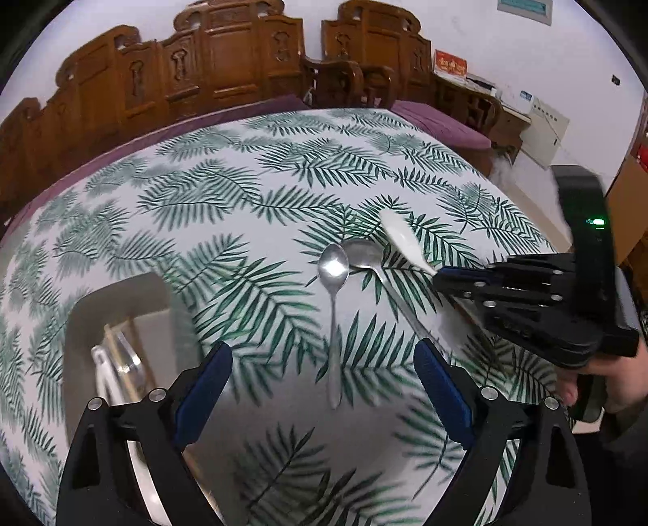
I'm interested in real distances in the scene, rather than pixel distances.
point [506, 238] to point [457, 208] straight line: 9.1 cm
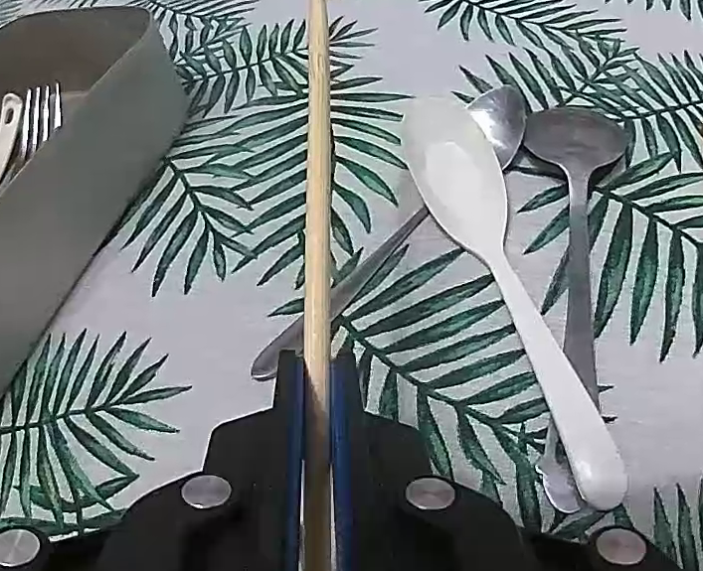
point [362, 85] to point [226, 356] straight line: 14.4 cm
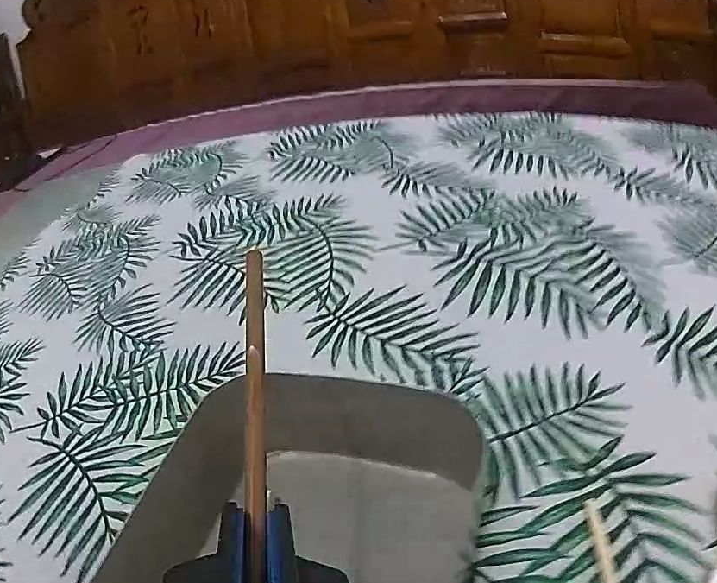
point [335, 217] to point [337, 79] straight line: 93.7 cm
